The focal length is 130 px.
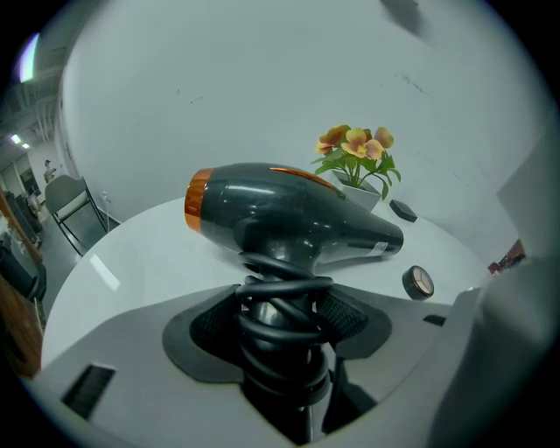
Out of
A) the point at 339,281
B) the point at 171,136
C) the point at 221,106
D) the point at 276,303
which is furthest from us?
the point at 171,136

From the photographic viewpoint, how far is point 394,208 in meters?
0.29

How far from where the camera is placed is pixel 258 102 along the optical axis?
23.2 cm

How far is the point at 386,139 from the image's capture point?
0.14m

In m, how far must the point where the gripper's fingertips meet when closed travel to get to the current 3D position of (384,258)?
0.15

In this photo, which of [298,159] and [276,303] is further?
[298,159]

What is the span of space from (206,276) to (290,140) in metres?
0.31

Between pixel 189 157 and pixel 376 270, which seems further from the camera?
pixel 189 157

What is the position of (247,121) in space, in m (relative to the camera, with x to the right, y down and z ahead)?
(-0.078, -0.239, 0.261)

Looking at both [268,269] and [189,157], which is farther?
[189,157]

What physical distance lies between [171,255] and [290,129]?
0.32 metres

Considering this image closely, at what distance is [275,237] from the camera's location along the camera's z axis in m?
0.09

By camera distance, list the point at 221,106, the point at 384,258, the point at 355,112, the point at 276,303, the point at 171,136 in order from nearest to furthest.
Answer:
the point at 276,303, the point at 384,258, the point at 355,112, the point at 221,106, the point at 171,136

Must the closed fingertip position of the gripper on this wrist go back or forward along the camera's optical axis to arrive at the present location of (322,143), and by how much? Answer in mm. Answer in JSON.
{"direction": "forward", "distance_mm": 60}

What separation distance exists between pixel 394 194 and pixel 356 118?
0.23 m

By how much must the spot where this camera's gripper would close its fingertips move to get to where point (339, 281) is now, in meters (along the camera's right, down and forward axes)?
(0.055, 0.009, 0.017)

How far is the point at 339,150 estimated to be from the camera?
0.507 feet

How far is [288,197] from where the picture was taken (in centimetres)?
8.0

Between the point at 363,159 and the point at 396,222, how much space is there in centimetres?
20.9

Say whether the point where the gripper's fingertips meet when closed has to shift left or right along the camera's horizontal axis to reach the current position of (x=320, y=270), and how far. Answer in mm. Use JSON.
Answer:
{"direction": "right", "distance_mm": 37}

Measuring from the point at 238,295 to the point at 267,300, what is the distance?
0.064 ft

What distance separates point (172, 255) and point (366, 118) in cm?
41.7

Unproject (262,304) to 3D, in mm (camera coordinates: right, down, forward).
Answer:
(-10, 49, 71)

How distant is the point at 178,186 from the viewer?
1.306 ft

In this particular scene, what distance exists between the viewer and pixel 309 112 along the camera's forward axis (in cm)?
23.2

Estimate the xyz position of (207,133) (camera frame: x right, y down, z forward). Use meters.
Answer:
(-0.193, -0.239, 0.287)

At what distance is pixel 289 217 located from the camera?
0.266 feet
